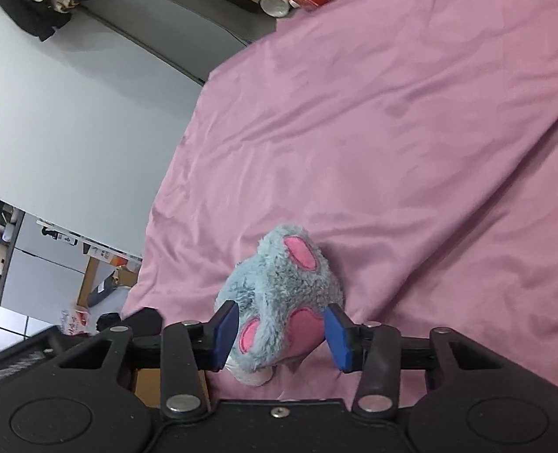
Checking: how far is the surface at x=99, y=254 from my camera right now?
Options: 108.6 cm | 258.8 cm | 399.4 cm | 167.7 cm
167.7 cm
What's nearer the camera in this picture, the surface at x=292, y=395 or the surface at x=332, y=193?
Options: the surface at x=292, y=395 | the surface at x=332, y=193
the surface at x=292, y=395
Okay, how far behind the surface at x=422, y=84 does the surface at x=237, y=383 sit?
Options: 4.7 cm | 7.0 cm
4.7 cm
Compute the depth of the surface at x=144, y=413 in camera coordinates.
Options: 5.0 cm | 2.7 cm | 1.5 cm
5.0 cm
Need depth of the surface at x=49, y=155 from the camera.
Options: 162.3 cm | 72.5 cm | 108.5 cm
108.5 cm
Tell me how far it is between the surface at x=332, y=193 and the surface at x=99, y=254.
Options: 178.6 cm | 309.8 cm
178.6 cm
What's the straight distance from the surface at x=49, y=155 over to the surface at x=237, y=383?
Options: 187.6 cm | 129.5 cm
129.5 cm
